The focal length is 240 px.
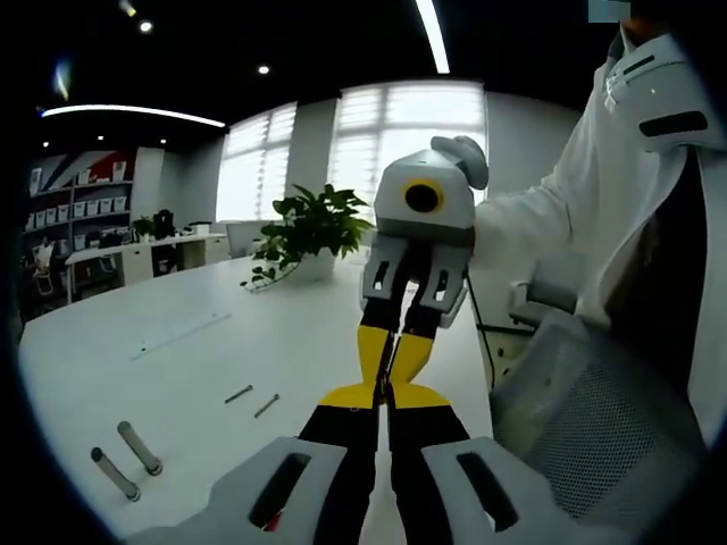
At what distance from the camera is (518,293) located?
183.7 cm

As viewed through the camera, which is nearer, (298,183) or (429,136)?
(429,136)

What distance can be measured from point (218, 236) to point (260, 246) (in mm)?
1715

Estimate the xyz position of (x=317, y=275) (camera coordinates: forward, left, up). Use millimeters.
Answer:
(861, 226, 5)

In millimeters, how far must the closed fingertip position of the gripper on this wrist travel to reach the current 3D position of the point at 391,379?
18

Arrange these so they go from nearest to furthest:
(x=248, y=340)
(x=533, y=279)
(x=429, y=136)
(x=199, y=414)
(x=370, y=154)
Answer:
1. (x=199, y=414)
2. (x=248, y=340)
3. (x=533, y=279)
4. (x=429, y=136)
5. (x=370, y=154)

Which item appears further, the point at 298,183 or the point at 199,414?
the point at 298,183

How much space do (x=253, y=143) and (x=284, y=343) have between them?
3.898m

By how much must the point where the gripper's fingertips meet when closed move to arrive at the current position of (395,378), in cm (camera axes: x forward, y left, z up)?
(1.8, -0.6, -0.2)

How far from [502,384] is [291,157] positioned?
327.9 cm

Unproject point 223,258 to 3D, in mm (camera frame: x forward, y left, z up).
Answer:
(2733, 2095, 247)

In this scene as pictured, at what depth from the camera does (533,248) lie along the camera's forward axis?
25.3cm

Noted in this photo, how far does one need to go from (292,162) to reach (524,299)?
3.078 metres

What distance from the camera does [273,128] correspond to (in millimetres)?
2866

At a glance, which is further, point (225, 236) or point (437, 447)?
point (225, 236)

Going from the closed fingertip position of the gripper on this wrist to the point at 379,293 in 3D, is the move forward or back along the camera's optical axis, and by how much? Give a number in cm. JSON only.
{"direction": "forward", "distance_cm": 5.1}

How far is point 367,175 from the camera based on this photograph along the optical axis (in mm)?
2520

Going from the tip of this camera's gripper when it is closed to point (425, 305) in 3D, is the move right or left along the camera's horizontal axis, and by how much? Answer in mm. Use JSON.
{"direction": "right", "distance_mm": 27}

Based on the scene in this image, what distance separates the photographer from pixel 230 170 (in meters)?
3.272

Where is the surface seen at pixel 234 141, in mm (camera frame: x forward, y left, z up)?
(3169, 2549, 2388)

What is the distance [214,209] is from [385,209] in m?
4.601

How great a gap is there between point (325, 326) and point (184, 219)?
543.6 cm

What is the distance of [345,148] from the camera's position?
254.4 cm

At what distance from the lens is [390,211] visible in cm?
17.0

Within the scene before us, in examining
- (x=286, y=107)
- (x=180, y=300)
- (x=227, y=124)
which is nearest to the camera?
(x=180, y=300)

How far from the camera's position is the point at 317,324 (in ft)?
1.703

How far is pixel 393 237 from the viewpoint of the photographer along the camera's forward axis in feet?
0.627
